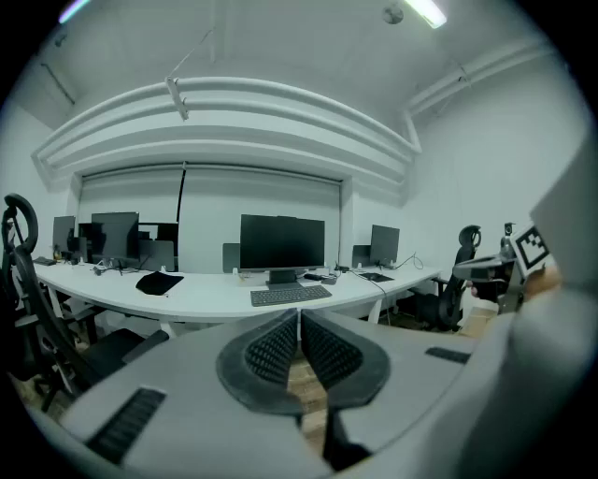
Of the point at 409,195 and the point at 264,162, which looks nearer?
the point at 264,162

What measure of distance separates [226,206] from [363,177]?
158.9 cm

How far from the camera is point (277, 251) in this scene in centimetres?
83.9

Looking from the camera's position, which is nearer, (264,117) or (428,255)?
(264,117)

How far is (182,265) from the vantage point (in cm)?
115.6

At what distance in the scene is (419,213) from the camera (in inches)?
62.15

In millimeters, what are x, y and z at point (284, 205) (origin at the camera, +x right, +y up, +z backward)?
(-151, 360, -1480)

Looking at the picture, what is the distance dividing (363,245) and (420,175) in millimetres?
1378

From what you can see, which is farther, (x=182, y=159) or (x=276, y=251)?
(x=182, y=159)

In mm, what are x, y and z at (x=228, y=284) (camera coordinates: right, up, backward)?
(-453, -297, -835)

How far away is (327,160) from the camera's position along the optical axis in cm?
142.8

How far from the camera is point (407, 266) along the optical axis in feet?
5.017

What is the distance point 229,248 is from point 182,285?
0.433 metres

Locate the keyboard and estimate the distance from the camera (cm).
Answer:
(291,295), 70.3 cm

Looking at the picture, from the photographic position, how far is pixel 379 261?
1.464 metres

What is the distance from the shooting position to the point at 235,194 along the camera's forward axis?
1316mm

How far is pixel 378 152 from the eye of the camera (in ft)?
5.002

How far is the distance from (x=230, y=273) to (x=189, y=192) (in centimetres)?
92.5
